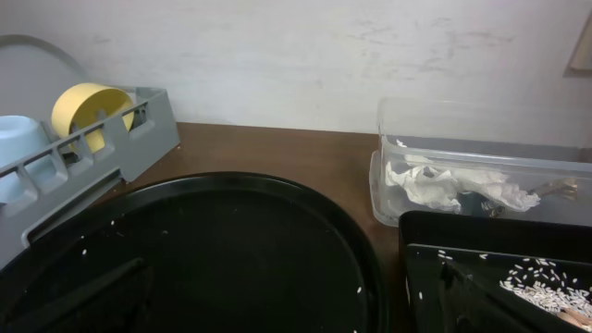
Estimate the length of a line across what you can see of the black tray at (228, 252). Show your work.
Physical size ≈ 35.2 cm
Edge pixels: (24, 251), (373, 252)
Apparent size = √((373 − 24)² + (252 − 251)²) = 349 px
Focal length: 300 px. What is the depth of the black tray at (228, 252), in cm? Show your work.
Depth = focal length × physical size ÷ apparent size = 300 × 35.2 ÷ 349 = 30.3 cm
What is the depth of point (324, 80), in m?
0.570
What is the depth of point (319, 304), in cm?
26.5
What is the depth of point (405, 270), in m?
0.279
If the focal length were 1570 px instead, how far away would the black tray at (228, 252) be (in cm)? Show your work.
Depth = focal length × physical size ÷ apparent size = 1570 × 35.2 ÷ 349 = 158.3 cm
